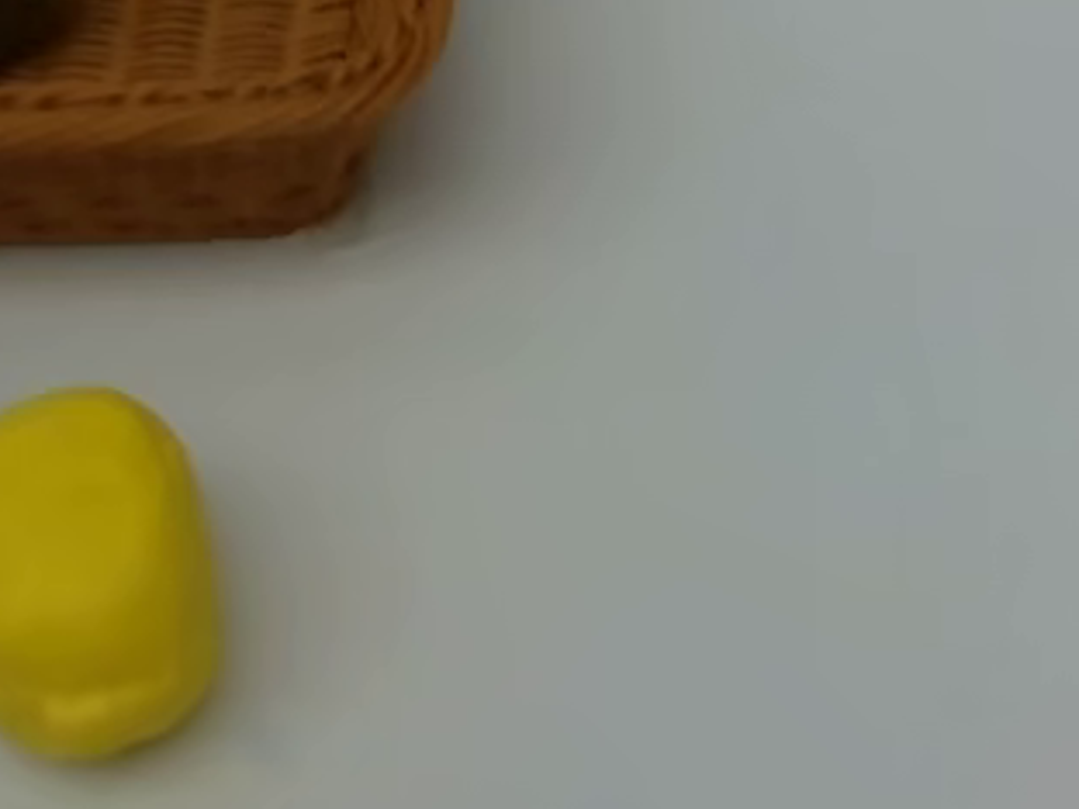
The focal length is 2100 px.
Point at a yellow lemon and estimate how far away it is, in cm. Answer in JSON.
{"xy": [74, 568], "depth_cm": 41.0}
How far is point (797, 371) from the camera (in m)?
0.504
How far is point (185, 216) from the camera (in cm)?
54.0
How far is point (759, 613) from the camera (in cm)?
45.8
